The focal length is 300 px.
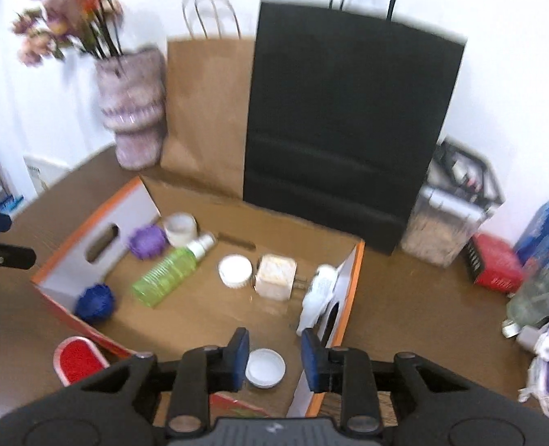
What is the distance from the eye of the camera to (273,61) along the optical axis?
356mm

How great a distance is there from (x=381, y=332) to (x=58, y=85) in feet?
3.358

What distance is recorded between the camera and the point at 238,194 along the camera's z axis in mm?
519

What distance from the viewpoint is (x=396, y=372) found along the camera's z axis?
0.261ft

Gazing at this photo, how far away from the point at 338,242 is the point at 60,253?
0.343 m

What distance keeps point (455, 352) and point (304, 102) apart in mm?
375

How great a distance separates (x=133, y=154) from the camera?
56.2 cm

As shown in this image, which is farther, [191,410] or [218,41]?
[218,41]

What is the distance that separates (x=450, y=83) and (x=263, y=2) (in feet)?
0.806

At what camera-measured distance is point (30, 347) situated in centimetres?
26.8

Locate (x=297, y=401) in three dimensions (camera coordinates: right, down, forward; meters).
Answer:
(0.022, 0.164, 0.245)

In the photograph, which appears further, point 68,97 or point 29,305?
point 68,97

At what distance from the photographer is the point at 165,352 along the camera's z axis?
29.6 cm

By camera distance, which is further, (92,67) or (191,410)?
(92,67)

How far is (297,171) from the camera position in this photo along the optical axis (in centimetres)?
43.2

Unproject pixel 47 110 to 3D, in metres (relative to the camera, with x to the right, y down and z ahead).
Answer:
(-0.753, -0.411, 0.758)

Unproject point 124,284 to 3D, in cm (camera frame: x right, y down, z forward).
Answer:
(-19.8, 7.7, 35.9)

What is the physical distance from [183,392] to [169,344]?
0.275m

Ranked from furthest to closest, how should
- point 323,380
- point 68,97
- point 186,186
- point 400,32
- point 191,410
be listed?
point 68,97 → point 186,186 → point 400,32 → point 323,380 → point 191,410

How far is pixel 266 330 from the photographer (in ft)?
1.079

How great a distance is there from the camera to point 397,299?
375 millimetres

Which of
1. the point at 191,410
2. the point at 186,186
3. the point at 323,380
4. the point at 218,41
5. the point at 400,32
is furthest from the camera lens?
the point at 186,186

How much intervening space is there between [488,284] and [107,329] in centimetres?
55.4
